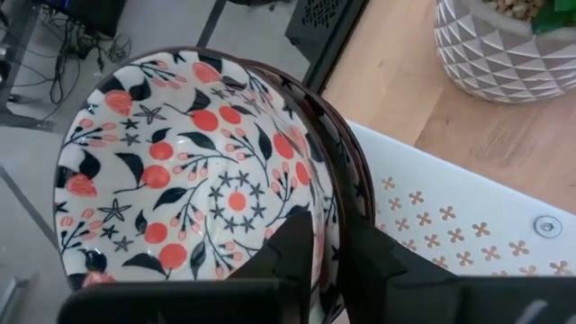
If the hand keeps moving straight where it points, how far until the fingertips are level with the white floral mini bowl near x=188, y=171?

It's 45 mm.

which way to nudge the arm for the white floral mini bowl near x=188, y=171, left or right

I'm going with left.

